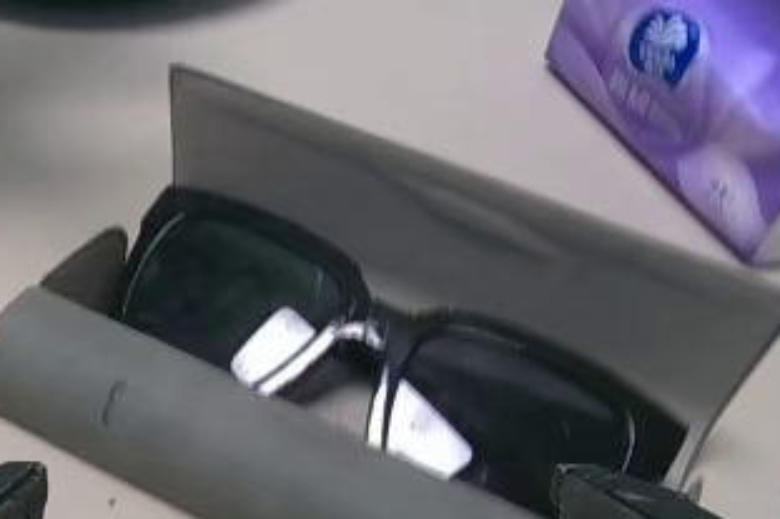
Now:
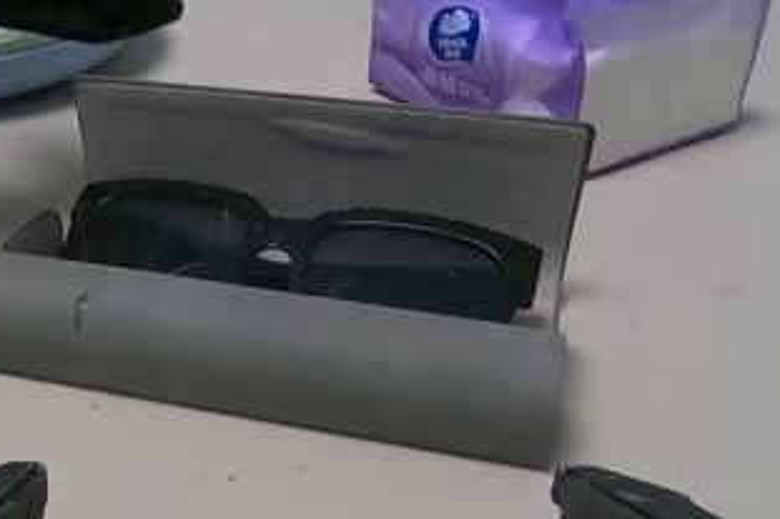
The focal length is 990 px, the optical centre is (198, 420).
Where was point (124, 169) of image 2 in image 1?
[214, 179]
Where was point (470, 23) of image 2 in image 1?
[686, 40]
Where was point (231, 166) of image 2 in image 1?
[340, 209]
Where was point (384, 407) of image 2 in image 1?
out of view
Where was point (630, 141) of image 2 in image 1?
out of view
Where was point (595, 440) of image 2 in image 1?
out of view
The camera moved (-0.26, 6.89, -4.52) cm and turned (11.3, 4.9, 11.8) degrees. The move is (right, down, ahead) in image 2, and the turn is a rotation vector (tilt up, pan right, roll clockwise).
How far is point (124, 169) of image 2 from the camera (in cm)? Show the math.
In image 1: (214, 179)
Lens distortion: small
With the camera's turn undone = (214, 179) rotated by (-11.3, -4.9, -11.8) degrees = (102, 387)
Disparity in y = 387 - 169 = 218 px
Pixels from centre = 387 - 420 = -33 px
Depth = (focal length * move down - pixels from centre * move ahead) / disparity = (990 * 6.89 - (-33) * (-4.52)) / 218 = (6821.1 - 149.16) / 218 = 6671.94 / 218 = 30.6 cm
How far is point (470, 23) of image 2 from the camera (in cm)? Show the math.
In image 1: (686, 40)
Lens distortion: small
With the camera's turn undone = (686, 40) rotated by (-11.3, -4.9, -11.8) degrees = (500, 185)
Disparity in y = 185 - 23 = 162 px
Pixels from centre = 185 - 420 = -235 px
Depth = (focal length * move down - pixels from centre * move ahead) / disparity = (990 * 6.89 - (-235) * (-4.52)) / 162 = (6821.1 - 1062.2) / 162 = 5758.9 / 162 = 35.5 cm
